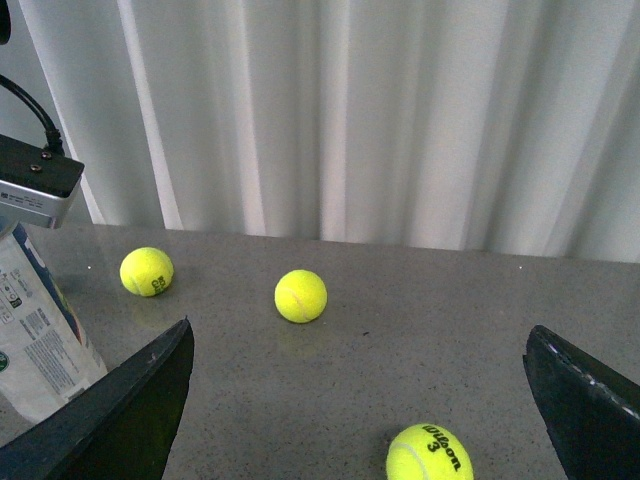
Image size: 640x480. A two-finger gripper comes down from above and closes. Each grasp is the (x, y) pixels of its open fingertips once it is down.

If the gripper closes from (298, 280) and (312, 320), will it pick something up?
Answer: Yes

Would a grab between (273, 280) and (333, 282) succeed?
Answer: No

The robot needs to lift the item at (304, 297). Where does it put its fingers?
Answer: [[271, 304], [331, 291]]

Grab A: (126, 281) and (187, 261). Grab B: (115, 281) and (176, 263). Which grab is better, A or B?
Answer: B

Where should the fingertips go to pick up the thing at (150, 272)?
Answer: [[115, 284], [178, 264]]

